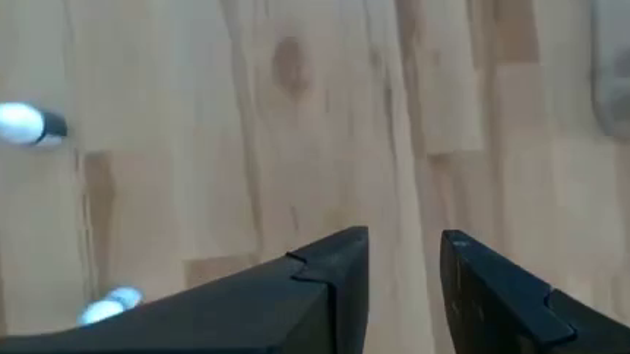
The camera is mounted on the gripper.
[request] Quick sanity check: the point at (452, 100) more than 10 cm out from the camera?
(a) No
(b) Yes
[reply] b
